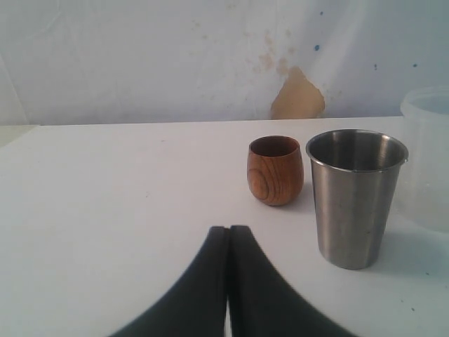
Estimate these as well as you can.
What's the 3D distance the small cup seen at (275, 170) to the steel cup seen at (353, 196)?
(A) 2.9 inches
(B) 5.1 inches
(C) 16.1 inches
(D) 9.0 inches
B
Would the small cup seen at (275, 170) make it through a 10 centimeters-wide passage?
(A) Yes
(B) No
A
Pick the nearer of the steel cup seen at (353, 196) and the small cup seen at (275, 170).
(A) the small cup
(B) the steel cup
B
